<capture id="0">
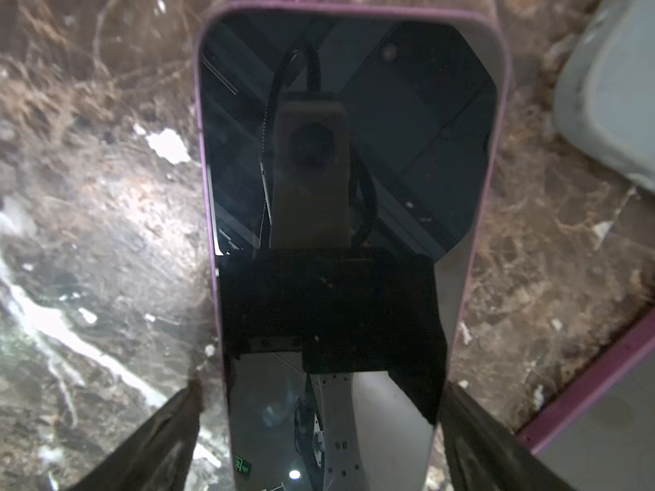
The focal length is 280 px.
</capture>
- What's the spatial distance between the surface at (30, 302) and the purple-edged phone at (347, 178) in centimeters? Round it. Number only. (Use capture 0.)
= 10
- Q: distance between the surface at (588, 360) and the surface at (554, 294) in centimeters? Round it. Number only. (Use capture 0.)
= 3
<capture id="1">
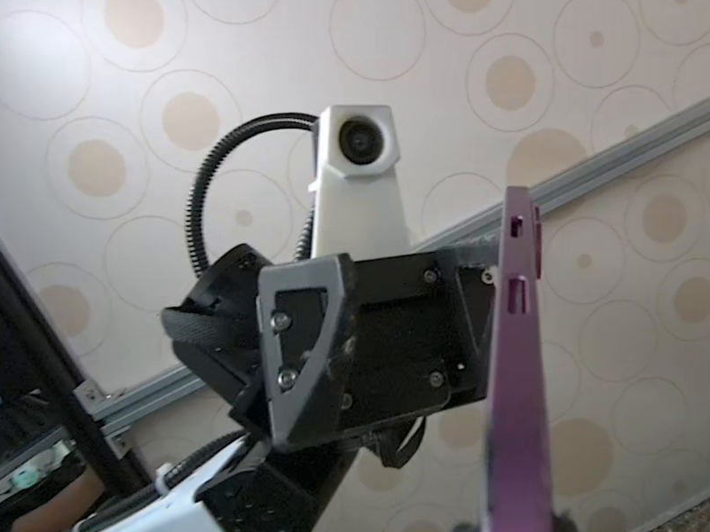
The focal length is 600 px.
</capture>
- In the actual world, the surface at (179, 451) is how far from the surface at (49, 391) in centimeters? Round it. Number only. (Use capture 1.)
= 15
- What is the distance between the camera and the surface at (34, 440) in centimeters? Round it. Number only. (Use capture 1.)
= 99
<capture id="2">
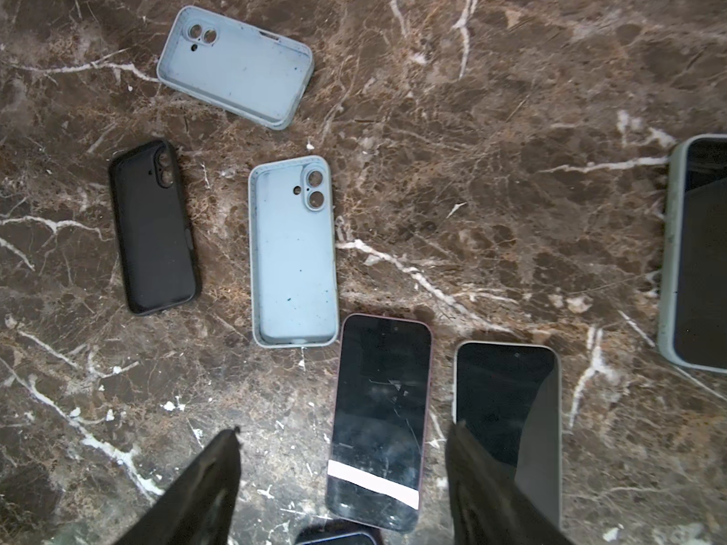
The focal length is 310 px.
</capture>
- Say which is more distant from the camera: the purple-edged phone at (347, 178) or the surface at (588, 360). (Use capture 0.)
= surface at (588, 360)
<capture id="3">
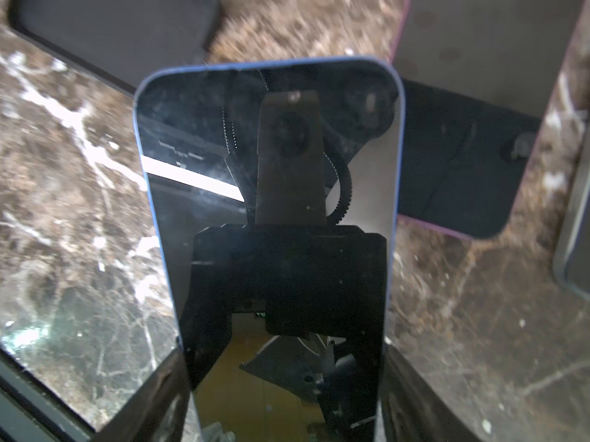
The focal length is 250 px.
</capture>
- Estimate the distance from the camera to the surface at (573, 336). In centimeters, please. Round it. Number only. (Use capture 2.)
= 23
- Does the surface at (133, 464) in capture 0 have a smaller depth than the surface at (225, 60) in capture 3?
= Yes.
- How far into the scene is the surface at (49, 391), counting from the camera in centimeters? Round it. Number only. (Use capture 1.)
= 78
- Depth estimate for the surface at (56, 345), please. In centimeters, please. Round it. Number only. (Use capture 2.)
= 28
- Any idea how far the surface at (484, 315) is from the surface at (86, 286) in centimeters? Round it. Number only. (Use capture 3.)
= 23
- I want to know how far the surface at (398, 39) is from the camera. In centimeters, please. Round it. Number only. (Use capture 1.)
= 65
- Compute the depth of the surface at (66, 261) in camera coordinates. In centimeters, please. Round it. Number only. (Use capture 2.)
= 29
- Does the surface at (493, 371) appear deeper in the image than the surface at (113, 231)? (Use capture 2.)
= No.
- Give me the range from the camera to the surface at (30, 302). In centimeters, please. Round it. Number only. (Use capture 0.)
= 8
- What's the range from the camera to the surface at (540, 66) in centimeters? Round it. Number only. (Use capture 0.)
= 7
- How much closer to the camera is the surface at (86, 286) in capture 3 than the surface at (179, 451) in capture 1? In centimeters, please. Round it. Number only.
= 64
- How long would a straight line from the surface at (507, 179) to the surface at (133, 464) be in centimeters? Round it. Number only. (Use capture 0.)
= 12
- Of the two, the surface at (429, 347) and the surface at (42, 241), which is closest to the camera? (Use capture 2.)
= surface at (429, 347)
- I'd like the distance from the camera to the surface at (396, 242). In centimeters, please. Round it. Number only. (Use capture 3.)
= 13
